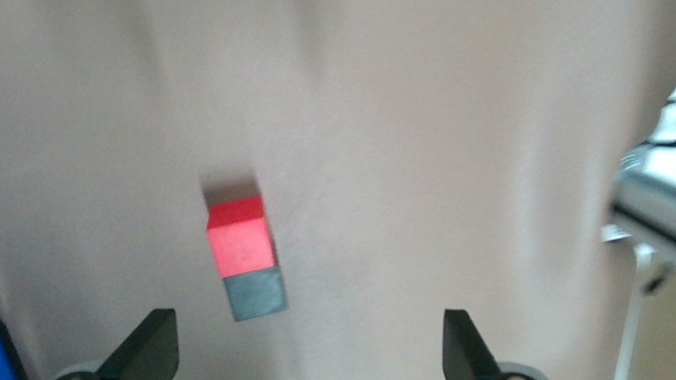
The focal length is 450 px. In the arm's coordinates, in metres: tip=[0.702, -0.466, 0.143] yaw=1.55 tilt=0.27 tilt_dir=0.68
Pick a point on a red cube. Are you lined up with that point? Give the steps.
Red cube: at (240, 236)
Going straight down, the gripper lands at: (283, 200)
Error right in the image ≈ -0.027 m
Error up in the image ≈ -0.004 m
Image right, in the arm's axes = (cos(yaw), sin(yaw)) = (cos(1.55), sin(1.55)) = (0.021, 1.000)
Image up, in the arm's axes = (-sin(yaw), cos(yaw)) = (-1.000, 0.021)
Move = error right × image right + error up × image up = -0.027 × (0.021, 1.000) + (-0.004) × (-1.000, 0.021) = (0.003, -0.027) m
Target = tip + move = (0.702, -0.466) + (0.003, -0.027) = (0.705, -0.493) m
Length of the move = √(0.003² + (-0.027)²) = 0.027 m
Lined up (within 0.02 m)? 0.027 ≥ 0.02, so no
